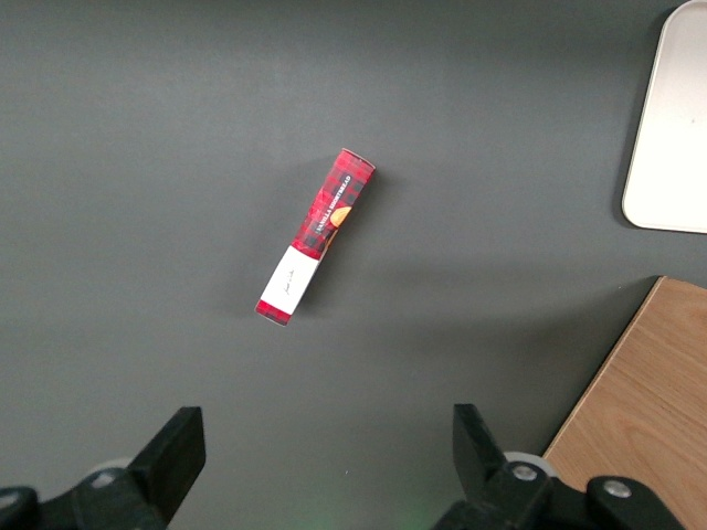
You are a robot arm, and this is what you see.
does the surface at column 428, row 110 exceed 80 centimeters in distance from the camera no
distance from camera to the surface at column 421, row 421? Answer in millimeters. around 623 millimeters
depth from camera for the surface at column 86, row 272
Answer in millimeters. around 555 millimeters
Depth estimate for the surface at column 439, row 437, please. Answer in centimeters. around 64.9 centimeters
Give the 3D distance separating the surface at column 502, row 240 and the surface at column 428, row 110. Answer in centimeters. around 18.6 centimeters
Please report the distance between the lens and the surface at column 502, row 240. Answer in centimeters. around 54.9 centimeters
